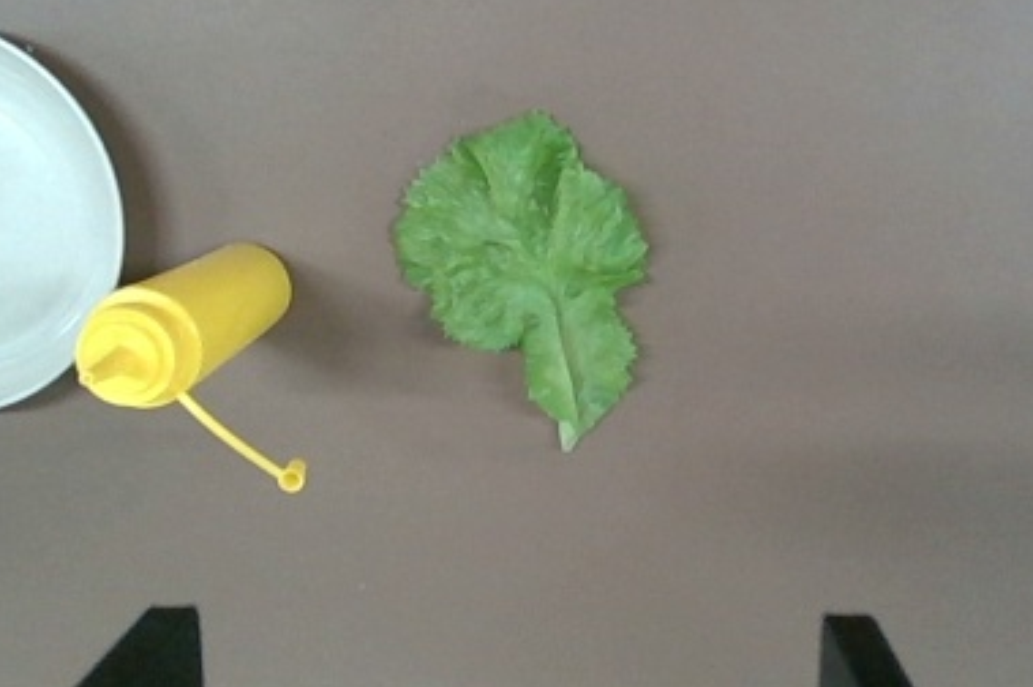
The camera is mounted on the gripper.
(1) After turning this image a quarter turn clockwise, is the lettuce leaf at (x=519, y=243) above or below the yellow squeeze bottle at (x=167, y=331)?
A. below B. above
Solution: A
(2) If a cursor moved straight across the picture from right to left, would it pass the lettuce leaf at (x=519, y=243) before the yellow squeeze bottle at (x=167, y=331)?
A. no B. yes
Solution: B
